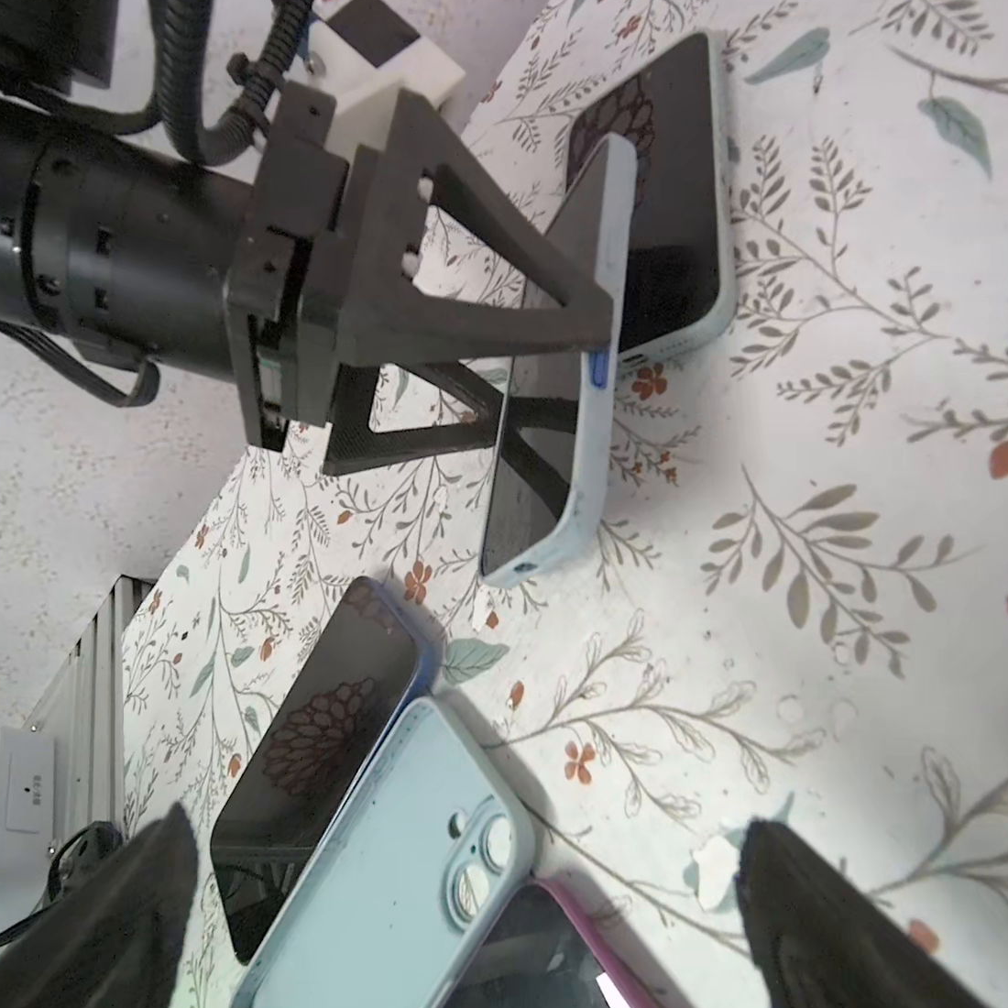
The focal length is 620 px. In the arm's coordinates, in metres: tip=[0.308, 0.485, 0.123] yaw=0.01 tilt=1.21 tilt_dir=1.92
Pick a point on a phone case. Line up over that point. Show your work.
Phone case: pixel (368, 947)
Where the gripper would land: (719, 897)
Error right in the picture ≈ -0.127 m
Error up in the picture ≈ -0.008 m
Picture right, in the arm's axes = (cos(yaw), sin(yaw)) = (cos(0.01), sin(0.01)) = (1.000, 0.010)
Picture up, in the arm's axes = (-sin(yaw), cos(yaw)) = (-0.010, 1.000)
Move = error right × picture right + error up × picture up = -0.127 × (1.000, 0.010) + (-0.008) × (-0.010, 1.000) = (-0.127, -0.009) m
New position = tip + move = (0.308, 0.485) + (-0.127, -0.009) = (0.181, 0.476) m
Length of the move = √((-0.127)² + (-0.009)²) = 0.127 m
Already lined up (within 0.02 m)? 0.127 ≥ 0.02, so no
